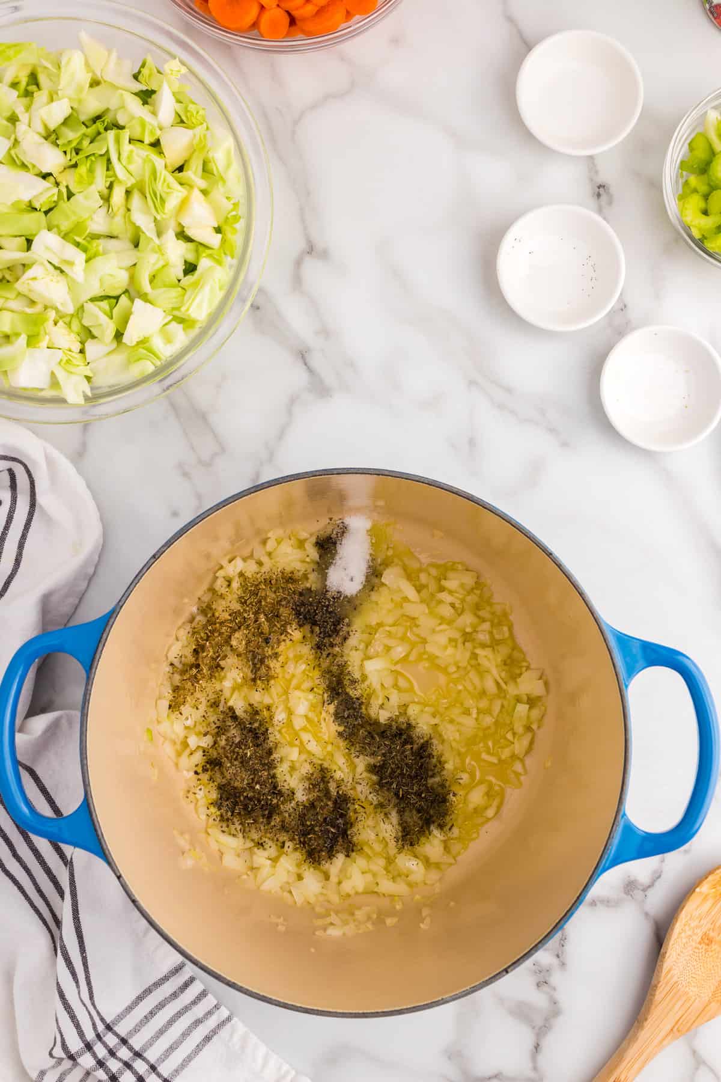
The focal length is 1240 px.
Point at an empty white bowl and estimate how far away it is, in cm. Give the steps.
Pixel: (561, 267)
Endpoints: (500, 247), (620, 288)
Size in pixels = √((620 - 500)² + (288 - 247)²) = 127 px
Real size ≈ 7.0 cm
Distance from the camera = focal length × real size / size in pixels = 1240 × 7.0 / 127 = 68.3 cm
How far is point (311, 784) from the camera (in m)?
0.692
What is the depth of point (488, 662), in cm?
70.9
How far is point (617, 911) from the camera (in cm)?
69.6
